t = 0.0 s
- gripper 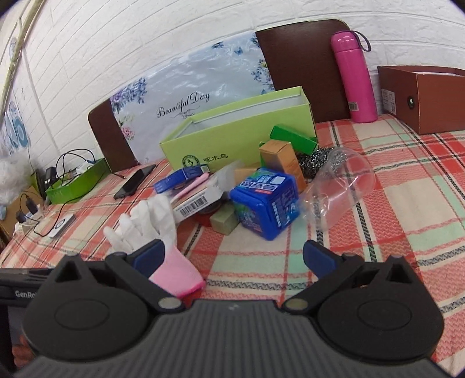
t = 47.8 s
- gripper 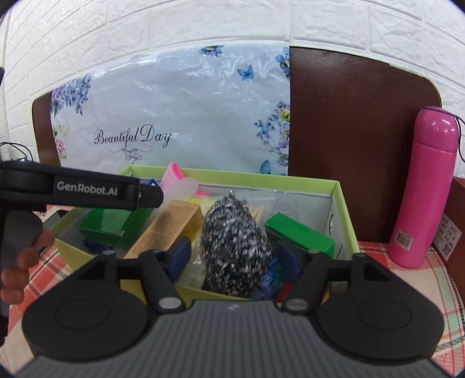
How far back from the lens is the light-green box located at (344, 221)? 169 millimetres
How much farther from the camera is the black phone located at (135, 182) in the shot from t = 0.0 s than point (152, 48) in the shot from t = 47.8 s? 251 millimetres
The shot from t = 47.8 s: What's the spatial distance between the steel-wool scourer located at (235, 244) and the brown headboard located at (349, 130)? 189 millimetres
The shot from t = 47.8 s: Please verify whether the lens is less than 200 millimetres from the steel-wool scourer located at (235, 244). yes
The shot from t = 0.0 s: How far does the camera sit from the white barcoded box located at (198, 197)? 239 millimetres
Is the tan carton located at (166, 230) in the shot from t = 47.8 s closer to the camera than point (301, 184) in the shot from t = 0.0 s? yes
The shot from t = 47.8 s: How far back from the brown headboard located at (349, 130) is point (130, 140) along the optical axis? 84 millimetres
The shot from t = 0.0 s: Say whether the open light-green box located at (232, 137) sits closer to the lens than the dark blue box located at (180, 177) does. no
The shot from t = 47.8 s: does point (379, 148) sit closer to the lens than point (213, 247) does no
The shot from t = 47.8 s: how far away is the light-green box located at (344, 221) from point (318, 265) 107 millimetres
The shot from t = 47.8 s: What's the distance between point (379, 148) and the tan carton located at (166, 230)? 248 millimetres
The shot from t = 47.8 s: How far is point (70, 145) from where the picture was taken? 343 millimetres
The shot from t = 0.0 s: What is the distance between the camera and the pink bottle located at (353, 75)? 336 millimetres
